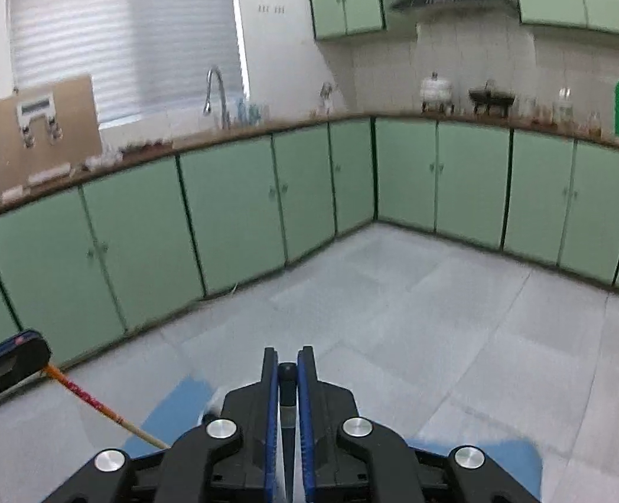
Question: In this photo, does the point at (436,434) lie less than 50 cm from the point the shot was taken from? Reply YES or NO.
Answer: NO

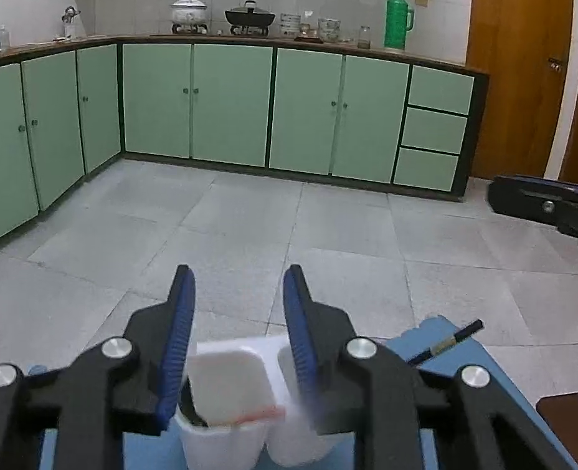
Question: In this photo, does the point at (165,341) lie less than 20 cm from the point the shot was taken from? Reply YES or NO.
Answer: YES

